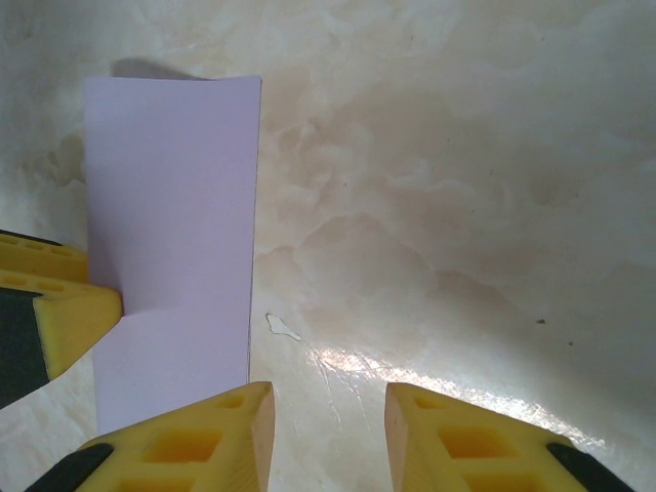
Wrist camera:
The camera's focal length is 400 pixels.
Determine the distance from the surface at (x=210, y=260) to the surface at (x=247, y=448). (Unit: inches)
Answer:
4.3 inches
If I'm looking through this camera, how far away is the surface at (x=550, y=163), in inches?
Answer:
3.8 inches
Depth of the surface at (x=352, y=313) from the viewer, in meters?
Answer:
0.133 meters
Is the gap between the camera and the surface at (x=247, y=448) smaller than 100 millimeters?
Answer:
Yes
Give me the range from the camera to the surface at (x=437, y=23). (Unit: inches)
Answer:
4.2 inches
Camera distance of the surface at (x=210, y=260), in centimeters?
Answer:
16.6 centimeters
